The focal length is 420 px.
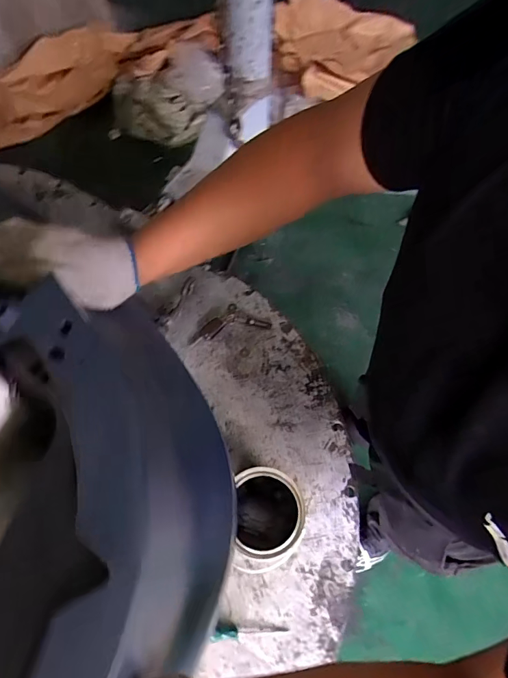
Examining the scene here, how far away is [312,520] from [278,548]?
0.573ft

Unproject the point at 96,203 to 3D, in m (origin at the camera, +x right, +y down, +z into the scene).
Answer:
(-0.503, -0.431, 1.349)

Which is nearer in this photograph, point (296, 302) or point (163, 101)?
point (296, 302)

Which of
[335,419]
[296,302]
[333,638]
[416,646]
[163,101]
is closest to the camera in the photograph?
[333,638]

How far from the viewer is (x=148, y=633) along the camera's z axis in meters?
0.336

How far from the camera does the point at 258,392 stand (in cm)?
104.5

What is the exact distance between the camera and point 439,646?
112.0 cm

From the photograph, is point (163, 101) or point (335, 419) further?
point (163, 101)

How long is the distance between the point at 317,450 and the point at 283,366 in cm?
22.2

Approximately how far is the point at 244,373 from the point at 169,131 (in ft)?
5.147

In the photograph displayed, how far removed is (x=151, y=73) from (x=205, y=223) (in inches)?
83.71

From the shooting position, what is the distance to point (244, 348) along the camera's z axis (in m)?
1.099

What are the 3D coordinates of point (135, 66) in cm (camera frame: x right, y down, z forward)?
(-60.1, -137.9, 214.1)

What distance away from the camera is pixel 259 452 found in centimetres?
98.7

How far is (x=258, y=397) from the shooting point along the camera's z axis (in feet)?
3.409

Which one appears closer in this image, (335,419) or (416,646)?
(335,419)

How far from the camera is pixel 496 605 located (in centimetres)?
110.5

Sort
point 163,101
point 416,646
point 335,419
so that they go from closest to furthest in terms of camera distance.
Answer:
point 335,419, point 416,646, point 163,101

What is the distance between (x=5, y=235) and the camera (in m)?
0.401

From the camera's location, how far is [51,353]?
0.812 ft

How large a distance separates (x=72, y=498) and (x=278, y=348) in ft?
2.935

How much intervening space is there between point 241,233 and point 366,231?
1.447m

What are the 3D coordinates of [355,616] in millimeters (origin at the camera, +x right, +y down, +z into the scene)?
(305, 833, 1271)
